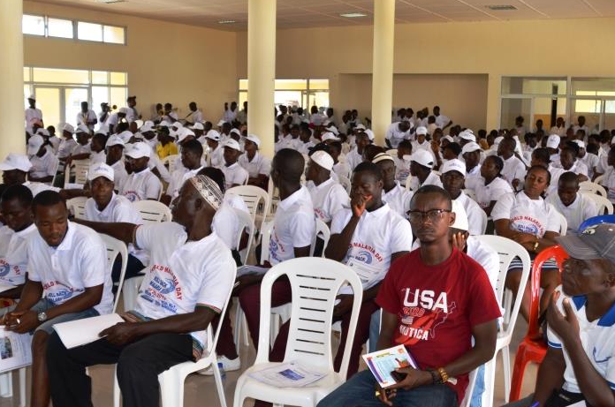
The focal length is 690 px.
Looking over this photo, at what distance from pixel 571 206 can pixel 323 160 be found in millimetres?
2108

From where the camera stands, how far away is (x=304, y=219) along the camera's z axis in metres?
4.18

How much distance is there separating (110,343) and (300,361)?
2.97 feet

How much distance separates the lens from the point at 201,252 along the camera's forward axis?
3264mm

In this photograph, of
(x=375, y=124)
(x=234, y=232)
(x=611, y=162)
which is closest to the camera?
(x=234, y=232)

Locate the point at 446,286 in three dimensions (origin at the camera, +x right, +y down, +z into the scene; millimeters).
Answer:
(551, 329, 2752)

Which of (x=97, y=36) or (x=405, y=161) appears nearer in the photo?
(x=405, y=161)

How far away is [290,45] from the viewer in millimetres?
19684

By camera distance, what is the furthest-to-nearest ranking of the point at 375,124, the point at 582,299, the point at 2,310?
the point at 375,124, the point at 2,310, the point at 582,299

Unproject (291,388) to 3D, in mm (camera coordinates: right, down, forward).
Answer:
(-70, 786, 2938)

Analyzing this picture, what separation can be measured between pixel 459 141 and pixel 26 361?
293 inches

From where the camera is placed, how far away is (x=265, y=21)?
30.8 ft

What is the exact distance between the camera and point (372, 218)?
389 centimetres

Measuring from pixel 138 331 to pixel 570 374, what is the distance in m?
1.83

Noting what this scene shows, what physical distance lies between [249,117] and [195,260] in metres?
6.57

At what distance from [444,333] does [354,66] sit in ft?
54.3

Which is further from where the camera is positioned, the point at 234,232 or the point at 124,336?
the point at 234,232

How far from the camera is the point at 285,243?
429 centimetres

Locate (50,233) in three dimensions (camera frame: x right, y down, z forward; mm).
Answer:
(-1291, 151, 3444)

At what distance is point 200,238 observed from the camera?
331 centimetres

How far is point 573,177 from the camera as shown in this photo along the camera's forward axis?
5653 millimetres

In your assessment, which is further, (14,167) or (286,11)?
(286,11)

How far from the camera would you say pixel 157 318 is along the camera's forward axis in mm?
3244
